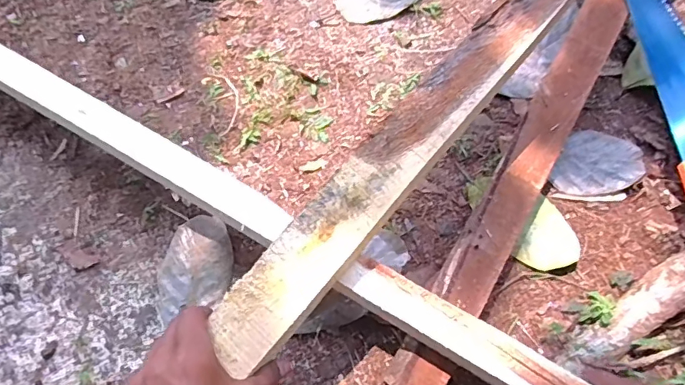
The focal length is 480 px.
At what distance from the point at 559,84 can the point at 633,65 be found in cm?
15.7

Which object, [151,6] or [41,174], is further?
[151,6]

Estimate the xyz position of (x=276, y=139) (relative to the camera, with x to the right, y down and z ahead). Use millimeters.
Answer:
(-82, -67, 613)

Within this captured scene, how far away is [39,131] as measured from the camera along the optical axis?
631 millimetres

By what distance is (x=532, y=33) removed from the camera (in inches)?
17.57

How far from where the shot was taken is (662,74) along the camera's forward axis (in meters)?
0.55

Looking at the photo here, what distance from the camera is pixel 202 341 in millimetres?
372

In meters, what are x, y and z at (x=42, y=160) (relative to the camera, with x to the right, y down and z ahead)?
(-0.366, -0.039, 0.615)

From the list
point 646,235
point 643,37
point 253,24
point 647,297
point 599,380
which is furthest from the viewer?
point 253,24

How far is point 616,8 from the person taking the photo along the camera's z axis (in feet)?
1.99

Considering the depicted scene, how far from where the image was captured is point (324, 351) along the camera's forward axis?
50.7 centimetres

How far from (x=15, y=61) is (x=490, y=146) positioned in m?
0.56

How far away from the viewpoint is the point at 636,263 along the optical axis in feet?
1.70

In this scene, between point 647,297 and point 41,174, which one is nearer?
point 647,297

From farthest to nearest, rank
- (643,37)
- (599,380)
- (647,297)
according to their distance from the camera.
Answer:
(643,37) > (647,297) > (599,380)

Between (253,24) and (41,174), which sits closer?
(41,174)

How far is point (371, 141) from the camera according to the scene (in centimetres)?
43.5

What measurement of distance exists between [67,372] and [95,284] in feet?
0.31

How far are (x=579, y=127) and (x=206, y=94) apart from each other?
0.49 m

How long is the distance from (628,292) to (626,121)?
0.766ft

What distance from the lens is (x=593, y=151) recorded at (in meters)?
0.57

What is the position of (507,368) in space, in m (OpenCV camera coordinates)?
(0.144, 0.153, 0.405)

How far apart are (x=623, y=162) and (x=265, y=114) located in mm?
446
